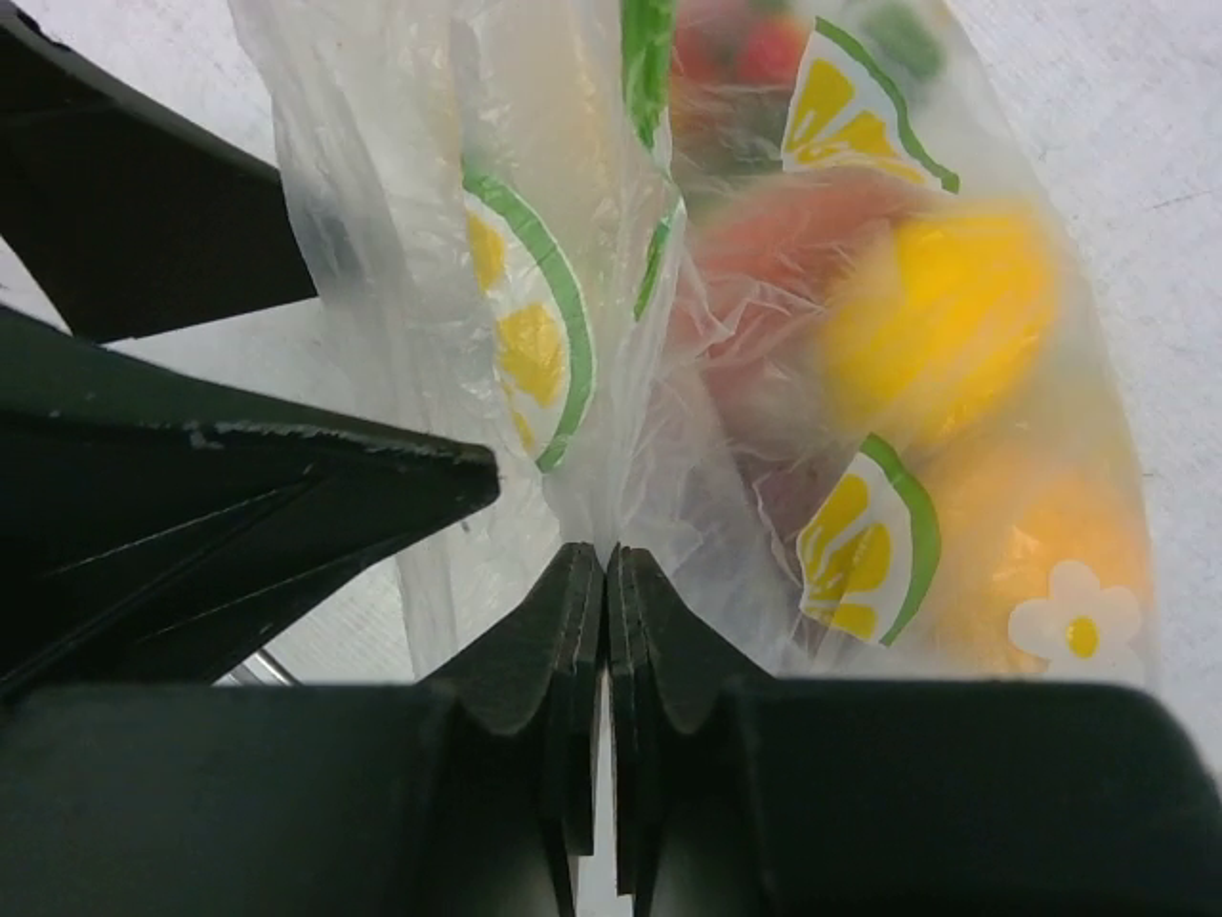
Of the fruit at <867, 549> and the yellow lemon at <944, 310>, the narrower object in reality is the fruit.
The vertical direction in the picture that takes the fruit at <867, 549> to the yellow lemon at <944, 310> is up.
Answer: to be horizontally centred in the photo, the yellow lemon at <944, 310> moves left.
